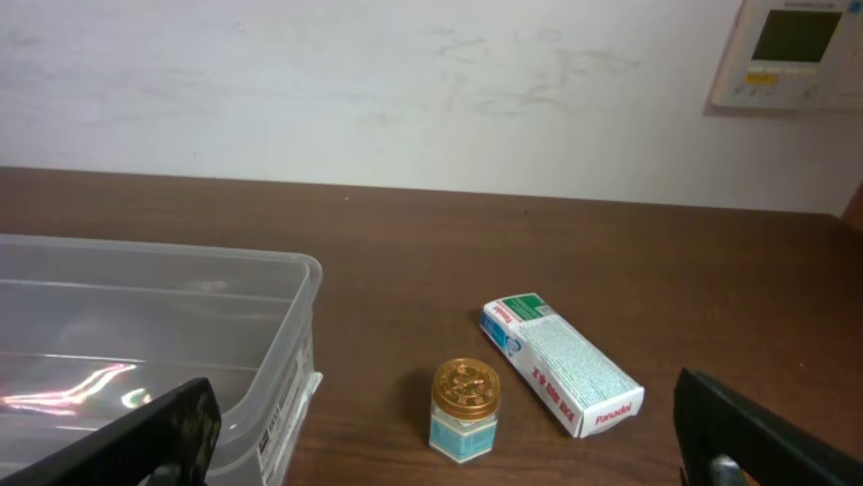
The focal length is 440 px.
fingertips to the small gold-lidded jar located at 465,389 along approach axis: 12 cm.
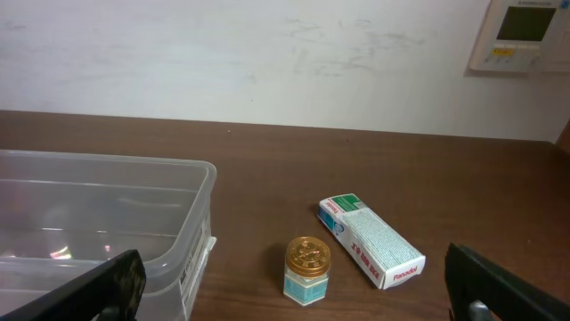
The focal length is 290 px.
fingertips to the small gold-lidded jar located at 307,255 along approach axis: 12 cm.
